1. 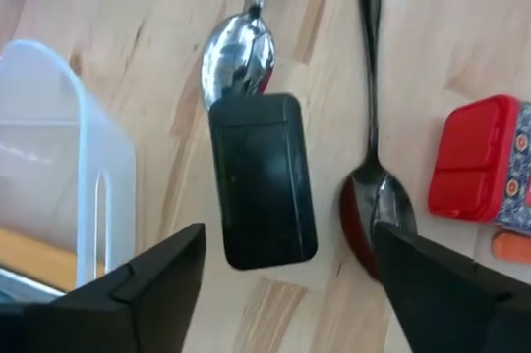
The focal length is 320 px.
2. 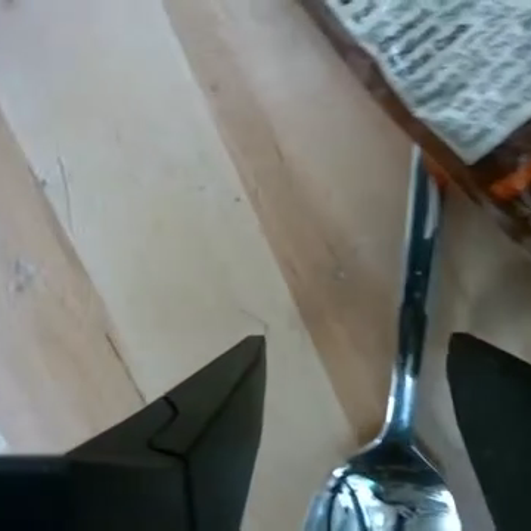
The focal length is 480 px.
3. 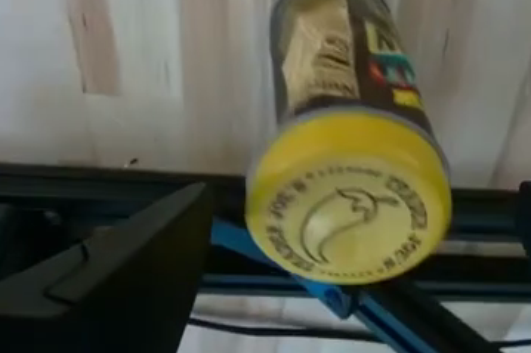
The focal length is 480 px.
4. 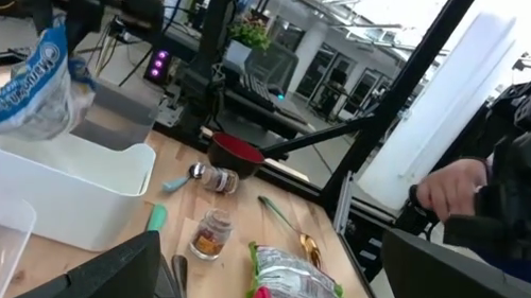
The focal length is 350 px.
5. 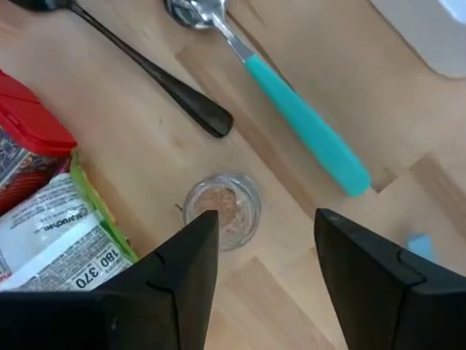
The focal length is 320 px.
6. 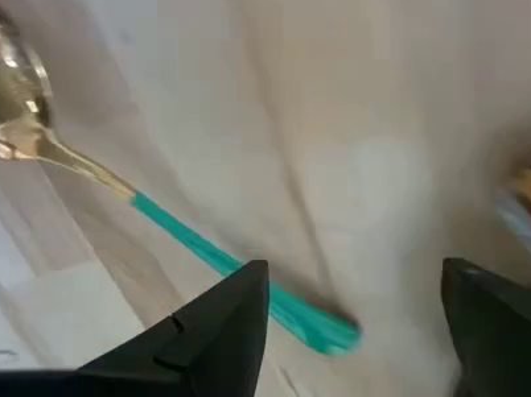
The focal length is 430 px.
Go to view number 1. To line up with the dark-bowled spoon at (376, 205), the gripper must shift right.
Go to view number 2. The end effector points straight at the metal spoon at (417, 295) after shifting 1.4 cm right and 1.0 cm up.
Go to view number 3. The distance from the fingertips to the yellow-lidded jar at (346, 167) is 1.1 cm.
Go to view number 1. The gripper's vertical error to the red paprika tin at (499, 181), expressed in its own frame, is 0.3 cm up.
